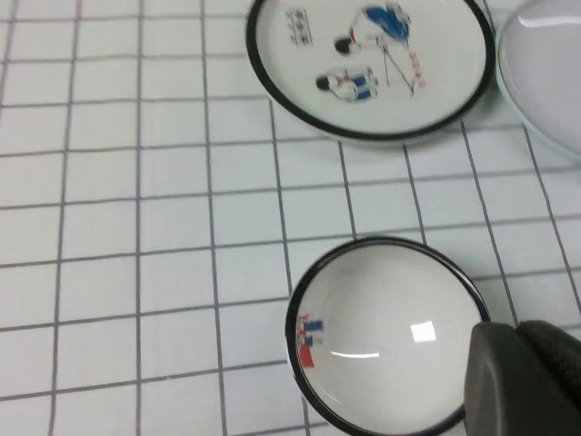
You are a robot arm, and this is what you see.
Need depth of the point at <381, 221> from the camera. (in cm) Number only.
37
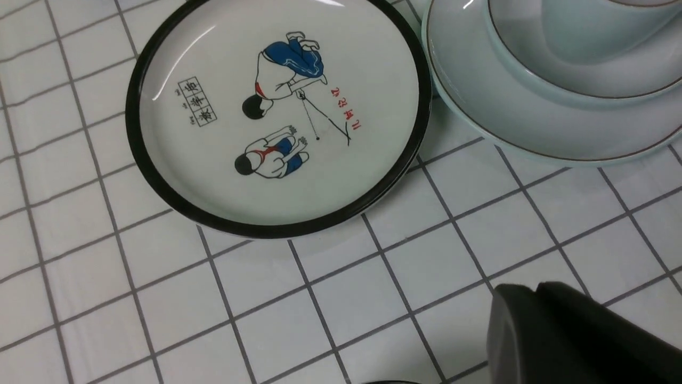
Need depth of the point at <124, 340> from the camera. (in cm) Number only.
28
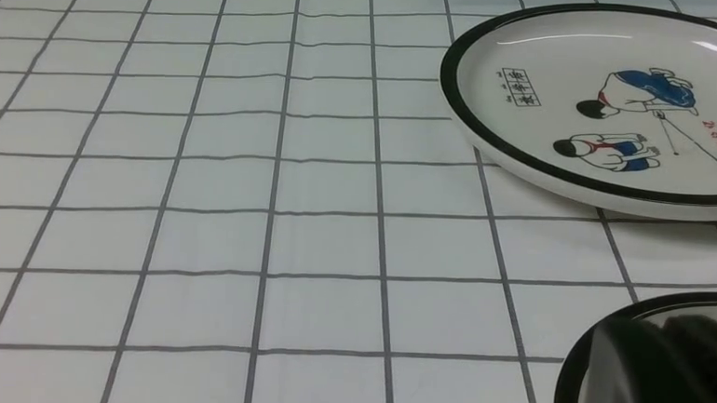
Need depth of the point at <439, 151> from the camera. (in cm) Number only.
40
